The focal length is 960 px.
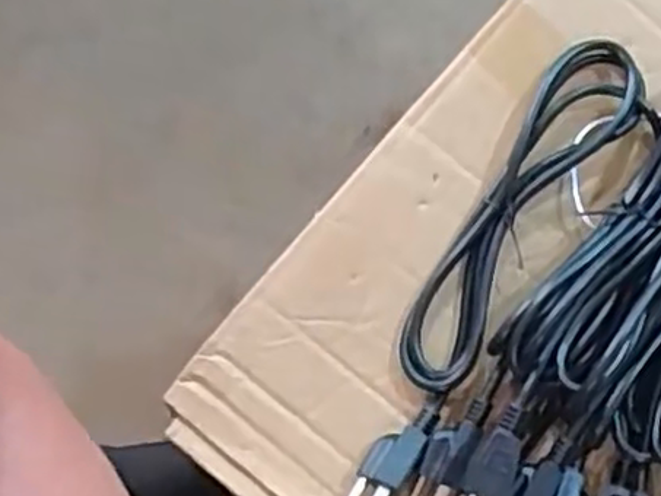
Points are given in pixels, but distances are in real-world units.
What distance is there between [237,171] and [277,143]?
3.32 inches

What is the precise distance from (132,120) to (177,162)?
0.401 ft

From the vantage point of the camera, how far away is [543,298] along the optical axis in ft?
1.69

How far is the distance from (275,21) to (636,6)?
3.889 feet

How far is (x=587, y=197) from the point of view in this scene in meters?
0.55

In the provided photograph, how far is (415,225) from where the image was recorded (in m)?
0.56

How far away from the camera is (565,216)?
553 millimetres

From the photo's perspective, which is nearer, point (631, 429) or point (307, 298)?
point (631, 429)

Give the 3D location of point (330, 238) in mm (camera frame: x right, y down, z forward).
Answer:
(1, -5, 566)

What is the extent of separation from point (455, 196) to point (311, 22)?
1.14m

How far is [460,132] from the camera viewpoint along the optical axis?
567 mm

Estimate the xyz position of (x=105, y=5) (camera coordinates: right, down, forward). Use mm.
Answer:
(-388, -430, 1810)

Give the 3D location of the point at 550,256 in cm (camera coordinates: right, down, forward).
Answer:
(12.9, 0.5, 55.1)

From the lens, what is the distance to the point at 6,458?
42.1cm

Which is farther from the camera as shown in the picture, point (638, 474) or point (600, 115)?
point (600, 115)

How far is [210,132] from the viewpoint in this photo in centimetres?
170.2

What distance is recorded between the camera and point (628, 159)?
0.56 m

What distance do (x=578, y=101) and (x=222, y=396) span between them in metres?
0.27

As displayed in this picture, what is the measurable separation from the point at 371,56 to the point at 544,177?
108.3 cm

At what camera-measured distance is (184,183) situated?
66.95 inches
